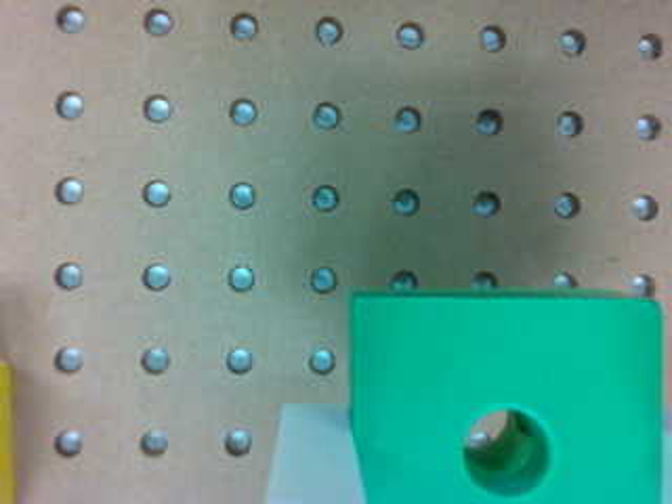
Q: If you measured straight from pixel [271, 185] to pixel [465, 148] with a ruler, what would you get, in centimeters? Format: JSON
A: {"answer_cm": 6.1}
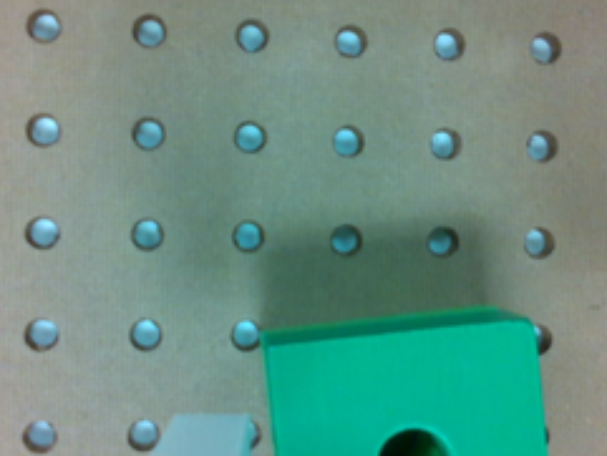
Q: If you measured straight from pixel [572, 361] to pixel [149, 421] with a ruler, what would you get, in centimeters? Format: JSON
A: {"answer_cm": 11.1}
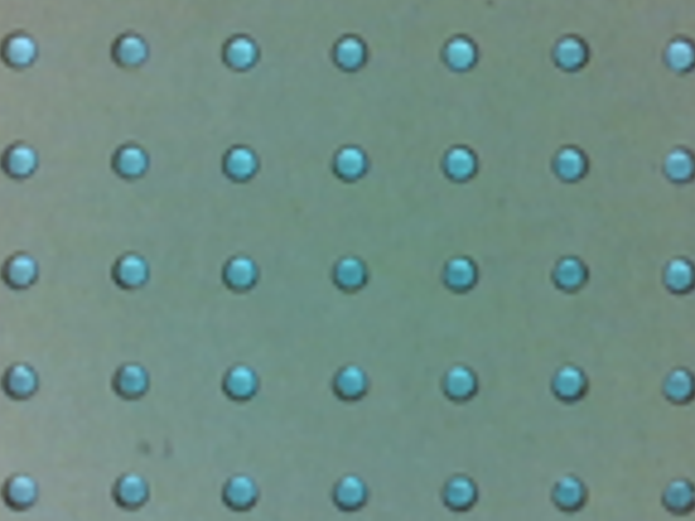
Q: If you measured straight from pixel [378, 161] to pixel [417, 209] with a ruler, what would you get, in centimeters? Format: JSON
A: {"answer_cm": 1.4}
